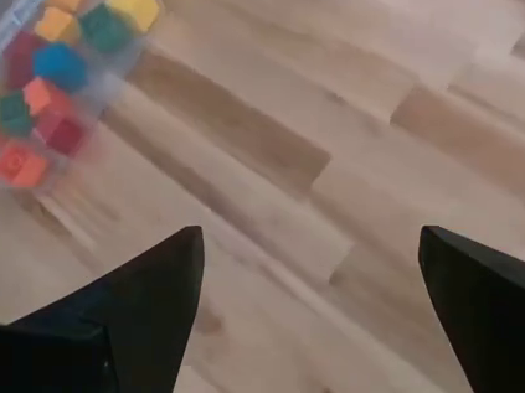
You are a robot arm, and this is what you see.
Viewed in portrait after an anticlockwise quarter-turn, does the green brick at pixel x=106, y=30 lie toward the bottom or top?
Answer: bottom
To centre the yellow block at pixel x=56, y=27 in a zoomed-in view, which direction should the view window pan, left or right?
Answer: left
Imagine arms parked at each side of the frame. Which arm, right or left, would need to stretch less to reach the yellow block at pixel x=56, y=27?
Answer: left
